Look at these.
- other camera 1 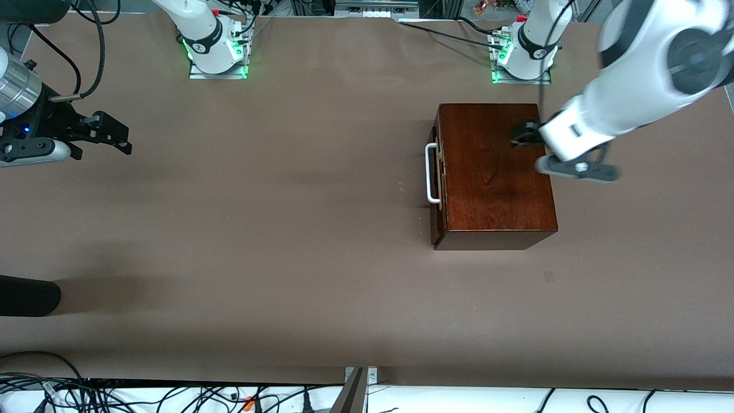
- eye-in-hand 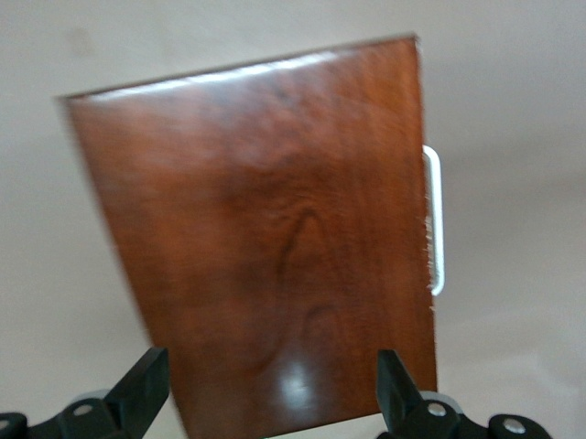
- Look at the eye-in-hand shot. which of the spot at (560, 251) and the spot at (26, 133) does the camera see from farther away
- The spot at (560, 251)
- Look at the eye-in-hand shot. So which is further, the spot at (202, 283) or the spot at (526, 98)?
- The spot at (526, 98)
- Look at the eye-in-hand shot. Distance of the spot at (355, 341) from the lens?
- 33.1 centimeters
